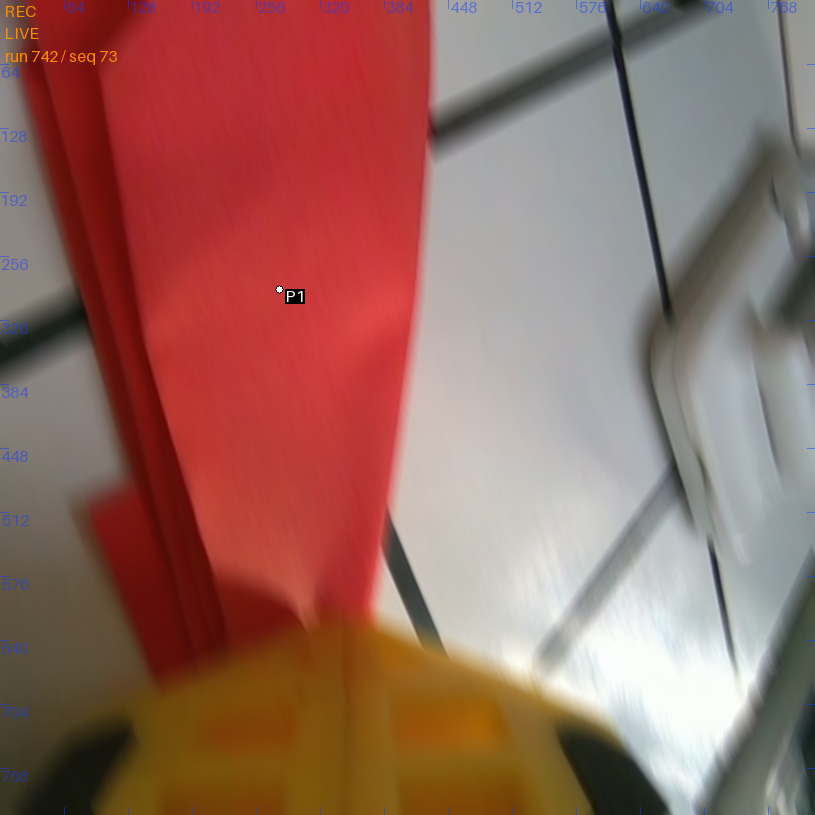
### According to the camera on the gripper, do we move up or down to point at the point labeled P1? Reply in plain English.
In the camera picture, the jaws need to travel toward the point labeled P1 by going up.

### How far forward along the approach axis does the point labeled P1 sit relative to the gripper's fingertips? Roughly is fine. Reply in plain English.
For the fingertips to be even with the point labeled P1, the arm must advance 1 centimeter.

